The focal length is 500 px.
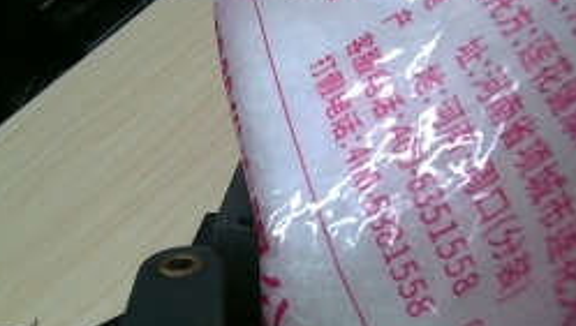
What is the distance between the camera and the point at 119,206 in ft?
1.031

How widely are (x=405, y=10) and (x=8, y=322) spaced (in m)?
0.304

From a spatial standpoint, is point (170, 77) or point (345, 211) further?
point (170, 77)

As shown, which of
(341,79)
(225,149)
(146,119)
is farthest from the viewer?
(146,119)

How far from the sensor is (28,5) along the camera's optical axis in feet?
4.644

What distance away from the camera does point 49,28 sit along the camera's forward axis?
146.2 centimetres

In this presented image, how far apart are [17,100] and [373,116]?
6.273 ft

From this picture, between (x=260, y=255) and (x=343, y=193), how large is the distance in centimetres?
1.7

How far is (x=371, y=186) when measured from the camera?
0.261 ft

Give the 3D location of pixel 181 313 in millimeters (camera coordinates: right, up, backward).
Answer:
(-14, -19, -65)

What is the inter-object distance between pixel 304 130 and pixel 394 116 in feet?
0.052

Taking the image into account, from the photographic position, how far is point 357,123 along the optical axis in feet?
0.278

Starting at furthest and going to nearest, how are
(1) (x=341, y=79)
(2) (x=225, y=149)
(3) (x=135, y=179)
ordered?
(3) (x=135, y=179) → (2) (x=225, y=149) → (1) (x=341, y=79)

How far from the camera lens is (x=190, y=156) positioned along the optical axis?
31.2 cm

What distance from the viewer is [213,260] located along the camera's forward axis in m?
0.078

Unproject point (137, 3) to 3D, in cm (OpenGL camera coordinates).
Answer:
(-52.7, 56.4, -185.6)

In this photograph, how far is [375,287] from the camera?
0.243 ft

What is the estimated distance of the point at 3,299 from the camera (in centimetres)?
31.2

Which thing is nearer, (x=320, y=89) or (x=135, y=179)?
(x=320, y=89)

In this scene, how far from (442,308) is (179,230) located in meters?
0.228

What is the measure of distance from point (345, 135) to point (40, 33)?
160.9 cm

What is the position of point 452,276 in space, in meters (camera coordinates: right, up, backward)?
(0.023, -0.016, -0.069)
